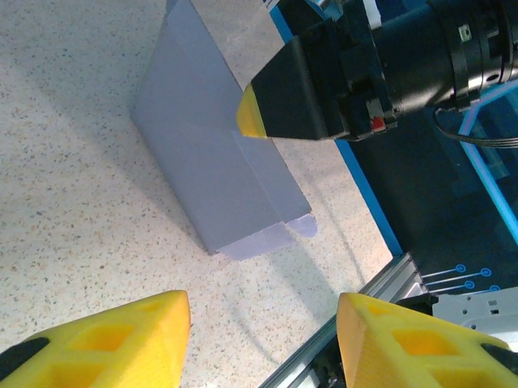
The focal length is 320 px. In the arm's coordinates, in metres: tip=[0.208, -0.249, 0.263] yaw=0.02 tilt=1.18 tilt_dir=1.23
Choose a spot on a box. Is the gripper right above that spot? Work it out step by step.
Box: at (210, 178)
Spot straight below the gripper: (65, 360)
Gap right in the image: about 0.055 m
Gap up in the image: about 0.153 m
Image right, in the arm's axes = (cos(yaw), sin(yaw)) = (cos(0.02), sin(0.02)) = (1.000, 0.020)
Image up, in the arm's axes = (-sin(yaw), cos(yaw)) = (-0.020, 1.000)
Move = gap right * image right + gap up * image up = 0.055 * (1.000, 0.020) + 0.153 * (-0.020, 1.000) = (0.052, 0.154) m
Target = tip + move = (0.208, -0.249) + (0.052, 0.154) = (0.260, -0.095) m
Distance to move = sqrt(0.052^2 + 0.154^2) = 0.163 m
Lined up (within 0.02 m)? 0.163 >= 0.02, so no
